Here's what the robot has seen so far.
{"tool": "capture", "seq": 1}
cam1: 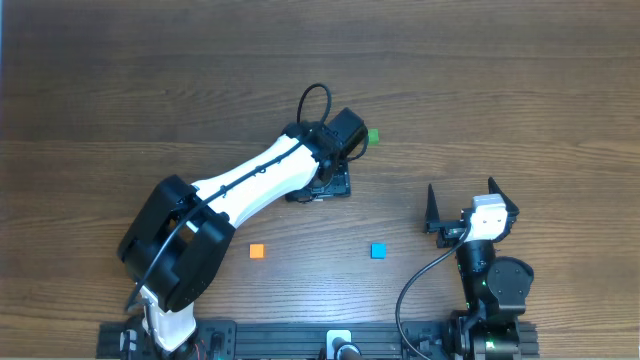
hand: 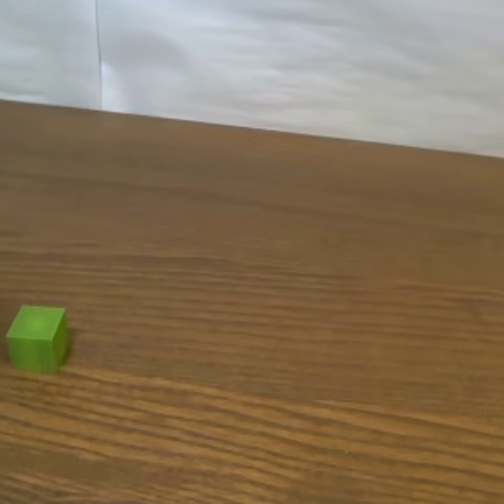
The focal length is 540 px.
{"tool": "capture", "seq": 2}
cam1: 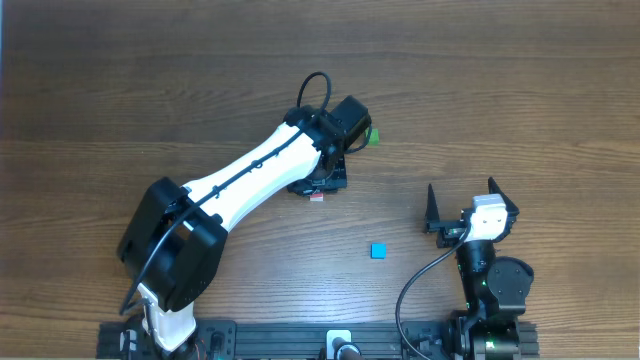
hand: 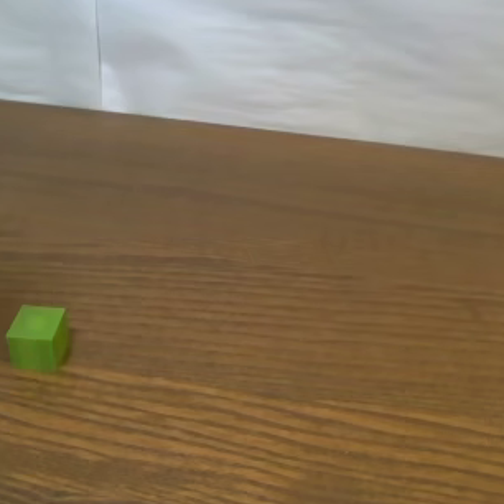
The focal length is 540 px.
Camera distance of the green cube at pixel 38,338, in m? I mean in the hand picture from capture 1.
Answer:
0.305 meters
